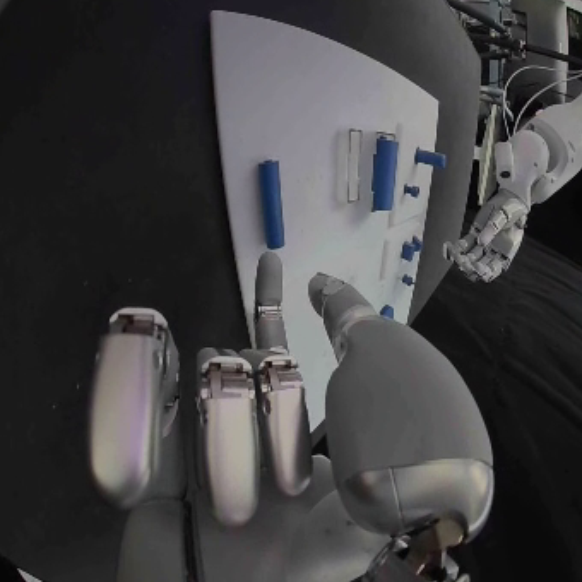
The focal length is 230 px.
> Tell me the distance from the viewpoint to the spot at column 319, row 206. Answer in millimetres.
Roughly 200 millimetres from the viewpoint.
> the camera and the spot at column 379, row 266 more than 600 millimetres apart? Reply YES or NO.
NO
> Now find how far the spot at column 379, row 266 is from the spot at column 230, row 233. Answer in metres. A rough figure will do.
0.22 metres or so.
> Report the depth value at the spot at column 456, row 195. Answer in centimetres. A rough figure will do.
Close to 50 centimetres.
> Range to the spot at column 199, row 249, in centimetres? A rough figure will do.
Maybe 15 centimetres.
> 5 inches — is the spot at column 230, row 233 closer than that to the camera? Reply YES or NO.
NO
